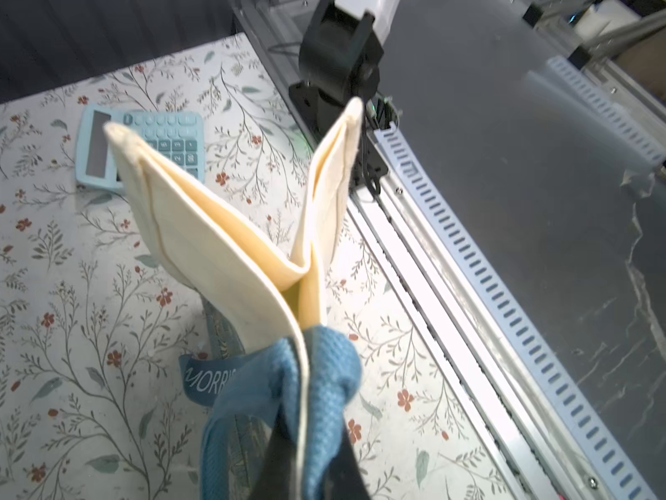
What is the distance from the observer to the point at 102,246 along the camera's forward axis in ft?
1.053

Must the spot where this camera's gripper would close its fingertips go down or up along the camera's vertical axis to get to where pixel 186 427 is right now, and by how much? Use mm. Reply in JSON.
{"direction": "down", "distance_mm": 119}

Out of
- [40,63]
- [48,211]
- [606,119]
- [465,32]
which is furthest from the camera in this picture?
[465,32]

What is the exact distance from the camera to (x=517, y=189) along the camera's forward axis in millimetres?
430

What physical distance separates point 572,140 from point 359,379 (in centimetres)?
58.1

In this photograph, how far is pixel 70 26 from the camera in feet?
1.283

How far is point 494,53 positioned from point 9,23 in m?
0.769

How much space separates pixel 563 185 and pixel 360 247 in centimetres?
32.2

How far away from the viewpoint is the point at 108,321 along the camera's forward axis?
294 mm

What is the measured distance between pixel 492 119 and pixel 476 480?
0.461m

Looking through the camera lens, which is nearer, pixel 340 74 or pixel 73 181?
pixel 340 74

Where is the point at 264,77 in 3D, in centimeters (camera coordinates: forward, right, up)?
(44.9, -11.3, 26.5)

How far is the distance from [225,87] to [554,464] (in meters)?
0.612

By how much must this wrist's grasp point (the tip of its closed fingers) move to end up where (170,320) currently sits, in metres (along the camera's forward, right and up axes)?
(0.209, -0.177, -0.026)

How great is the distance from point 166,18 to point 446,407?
0.680 m

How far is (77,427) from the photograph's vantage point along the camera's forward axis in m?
0.257

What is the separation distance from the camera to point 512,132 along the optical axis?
0.469m

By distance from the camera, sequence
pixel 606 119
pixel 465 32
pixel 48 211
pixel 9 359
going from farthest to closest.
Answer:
1. pixel 465 32
2. pixel 606 119
3. pixel 48 211
4. pixel 9 359

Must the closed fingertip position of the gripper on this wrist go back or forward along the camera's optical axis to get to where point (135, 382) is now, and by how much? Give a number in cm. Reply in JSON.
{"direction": "forward", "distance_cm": 18.3}

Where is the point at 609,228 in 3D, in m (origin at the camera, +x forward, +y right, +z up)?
(0.427, 0.381, 0.028)

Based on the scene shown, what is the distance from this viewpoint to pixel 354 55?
291 mm

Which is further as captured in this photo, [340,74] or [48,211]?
[48,211]

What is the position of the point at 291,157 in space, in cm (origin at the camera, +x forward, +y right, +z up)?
(40.2, -6.2, 12.6)

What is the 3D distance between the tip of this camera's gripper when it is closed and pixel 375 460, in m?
0.249

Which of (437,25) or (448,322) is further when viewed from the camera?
(437,25)

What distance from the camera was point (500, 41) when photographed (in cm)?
54.8

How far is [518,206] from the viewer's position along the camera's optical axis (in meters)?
0.420
